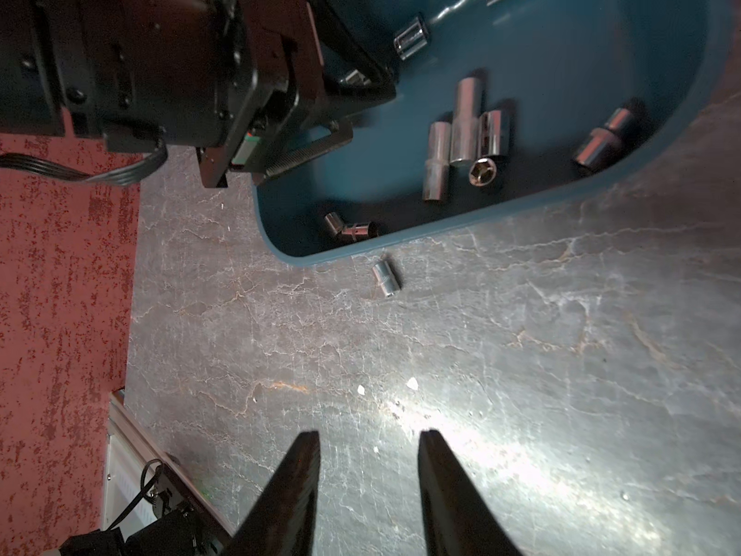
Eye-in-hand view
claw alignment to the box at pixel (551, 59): right 10.8 cm, up 11.0 cm
